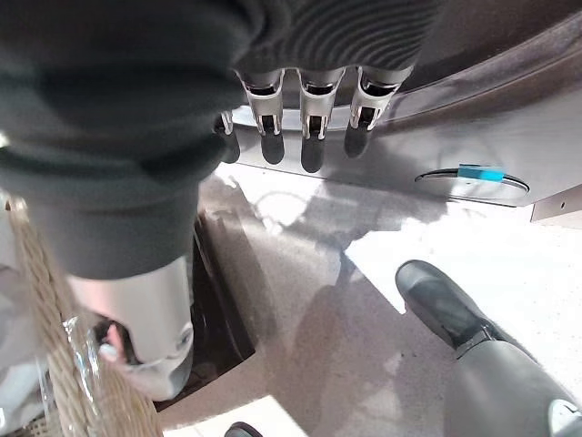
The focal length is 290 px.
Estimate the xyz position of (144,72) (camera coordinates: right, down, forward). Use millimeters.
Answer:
(-21, -25, 45)

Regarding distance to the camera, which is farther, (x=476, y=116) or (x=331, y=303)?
(x=331, y=303)

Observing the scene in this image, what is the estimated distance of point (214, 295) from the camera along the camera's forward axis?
20.03 inches

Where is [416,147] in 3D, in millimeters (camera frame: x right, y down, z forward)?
(136, -82, 279)

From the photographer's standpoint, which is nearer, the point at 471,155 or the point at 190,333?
the point at 190,333

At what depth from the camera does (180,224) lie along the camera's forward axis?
0.217 feet

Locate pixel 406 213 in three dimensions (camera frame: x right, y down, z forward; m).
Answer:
(0.213, -0.030, 0.473)

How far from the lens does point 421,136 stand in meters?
0.253

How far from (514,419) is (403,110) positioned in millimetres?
216

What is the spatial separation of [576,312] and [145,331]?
0.531m

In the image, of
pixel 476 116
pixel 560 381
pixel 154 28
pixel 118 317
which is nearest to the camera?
pixel 154 28

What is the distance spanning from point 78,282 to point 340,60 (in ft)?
0.275

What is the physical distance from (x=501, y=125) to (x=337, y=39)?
0.198 metres

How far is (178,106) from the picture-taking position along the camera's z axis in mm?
51

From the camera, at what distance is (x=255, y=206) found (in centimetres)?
56.3

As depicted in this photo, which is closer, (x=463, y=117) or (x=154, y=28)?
(x=154, y=28)

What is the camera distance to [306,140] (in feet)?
0.546

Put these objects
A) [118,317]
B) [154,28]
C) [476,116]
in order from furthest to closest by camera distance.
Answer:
[476,116], [118,317], [154,28]

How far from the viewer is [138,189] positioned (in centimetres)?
5.4

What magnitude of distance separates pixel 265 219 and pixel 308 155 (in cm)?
37.9

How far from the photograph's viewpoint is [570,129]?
7.14 inches

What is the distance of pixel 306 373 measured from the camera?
492 mm

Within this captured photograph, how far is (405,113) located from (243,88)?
0.199 metres
